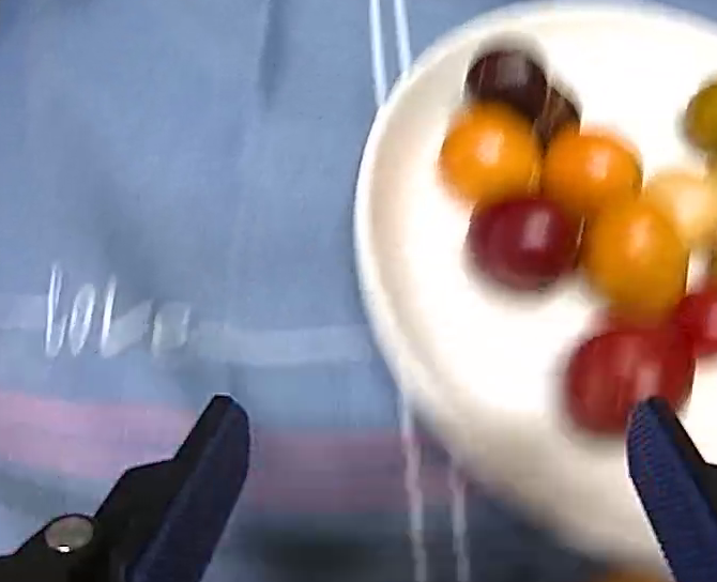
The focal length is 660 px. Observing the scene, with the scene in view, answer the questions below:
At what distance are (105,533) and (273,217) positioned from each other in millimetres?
185

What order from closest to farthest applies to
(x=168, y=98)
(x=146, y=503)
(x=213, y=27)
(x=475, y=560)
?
(x=146, y=503), (x=475, y=560), (x=168, y=98), (x=213, y=27)

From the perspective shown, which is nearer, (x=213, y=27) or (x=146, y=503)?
(x=146, y=503)

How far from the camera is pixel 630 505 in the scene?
0.19 meters

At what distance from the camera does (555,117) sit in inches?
9.46

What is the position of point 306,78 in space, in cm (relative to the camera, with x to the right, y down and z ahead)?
(-2.5, -9.6, 28.9)

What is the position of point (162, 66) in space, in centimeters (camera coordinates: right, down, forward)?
(-9.6, -10.5, 29.3)

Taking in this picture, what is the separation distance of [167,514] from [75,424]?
0.15m

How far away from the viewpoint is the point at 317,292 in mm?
239

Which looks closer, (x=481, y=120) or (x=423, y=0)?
(x=481, y=120)

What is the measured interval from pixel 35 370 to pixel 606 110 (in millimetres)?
261

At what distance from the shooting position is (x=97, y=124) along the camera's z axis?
276 millimetres

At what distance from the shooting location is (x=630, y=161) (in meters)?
0.22

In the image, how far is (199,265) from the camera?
0.24 metres

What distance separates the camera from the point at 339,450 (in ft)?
0.69

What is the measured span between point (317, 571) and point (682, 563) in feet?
0.44

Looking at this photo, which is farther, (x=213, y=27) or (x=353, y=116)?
(x=213, y=27)

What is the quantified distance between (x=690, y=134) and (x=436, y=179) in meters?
0.12

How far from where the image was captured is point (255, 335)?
0.23 m

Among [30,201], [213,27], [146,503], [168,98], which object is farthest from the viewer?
[213,27]

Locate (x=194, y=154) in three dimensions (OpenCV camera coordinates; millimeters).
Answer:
(-70, -56, 268)

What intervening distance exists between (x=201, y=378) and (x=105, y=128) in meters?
0.13

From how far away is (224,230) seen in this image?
251 millimetres
